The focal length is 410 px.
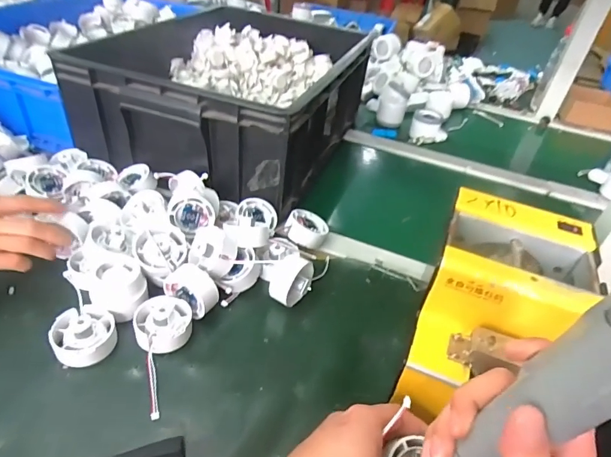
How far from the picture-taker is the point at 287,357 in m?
0.419

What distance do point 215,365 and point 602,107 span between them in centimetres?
114.1

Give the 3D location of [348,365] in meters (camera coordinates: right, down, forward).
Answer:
(0.044, 0.141, 0.421)

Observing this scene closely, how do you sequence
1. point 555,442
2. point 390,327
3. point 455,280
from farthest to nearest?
1. point 390,327
2. point 455,280
3. point 555,442

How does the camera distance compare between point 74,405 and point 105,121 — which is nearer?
point 74,405

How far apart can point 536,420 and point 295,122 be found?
1.293ft

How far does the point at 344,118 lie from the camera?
815 mm

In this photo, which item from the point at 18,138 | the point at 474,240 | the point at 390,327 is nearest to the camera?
the point at 474,240

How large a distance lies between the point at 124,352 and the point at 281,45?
625 mm

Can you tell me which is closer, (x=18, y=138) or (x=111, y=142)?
(x=111, y=142)

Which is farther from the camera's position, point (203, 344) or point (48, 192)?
point (48, 192)

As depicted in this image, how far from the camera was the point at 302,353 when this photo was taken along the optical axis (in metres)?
0.425

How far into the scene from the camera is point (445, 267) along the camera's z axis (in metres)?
0.331

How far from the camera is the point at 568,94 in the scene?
965mm

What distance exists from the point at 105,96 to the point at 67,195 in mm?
144

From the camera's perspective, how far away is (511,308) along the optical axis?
13.23 inches

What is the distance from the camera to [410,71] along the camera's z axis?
100.5 cm

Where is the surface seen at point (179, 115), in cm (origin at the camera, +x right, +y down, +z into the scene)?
(-15.5, -14.0, 50.4)

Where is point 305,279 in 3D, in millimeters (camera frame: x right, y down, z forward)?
(0, 56, 452)

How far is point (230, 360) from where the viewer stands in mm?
409

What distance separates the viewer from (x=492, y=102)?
1.086m

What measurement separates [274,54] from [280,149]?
0.383m

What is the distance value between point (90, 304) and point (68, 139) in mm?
340
